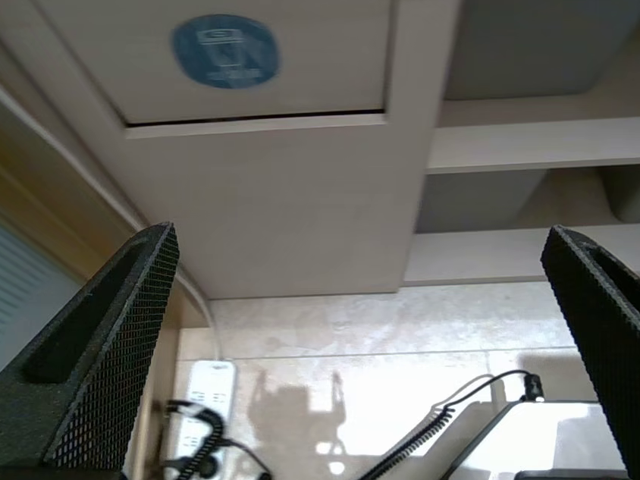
what depth is the point at (x=17, y=256) at
Options: 14.6 centimeters | 108.4 centimeters | 28.5 centimeters | 55.6 centimeters
Answer: 55.6 centimeters
What's the camera's distance to the point at (x=578, y=80)?
Options: 111.1 centimeters | 39.8 centimeters | 66.5 centimeters | 185.7 centimeters
Answer: 66.5 centimeters
What is the distance between the camera and the point at (x=604, y=40)?
Options: 13.4 centimeters | 60.2 centimeters | 28.4 centimeters
Answer: 60.2 centimeters
Report the depth value at the point at (x=392, y=145).
Options: 126.7 centimeters | 59.1 centimeters
Answer: 59.1 centimeters
Quick one: depth of the point at (x=333, y=462)?
Options: 144.1 centimeters | 57.6 centimeters | 91.1 centimeters | 36.4 centimeters
Answer: 91.1 centimeters
Checking: how far is the point at (x=522, y=34) from my camera right now?
Options: 114.2 centimeters | 15.6 centimeters | 30.3 centimeters | 58.8 centimeters
Answer: 58.8 centimeters
Quick one: depth of the point at (x=465, y=149)?
Options: 66.9 centimeters | 16.7 centimeters | 26.5 centimeters | 42.1 centimeters
Answer: 66.9 centimeters
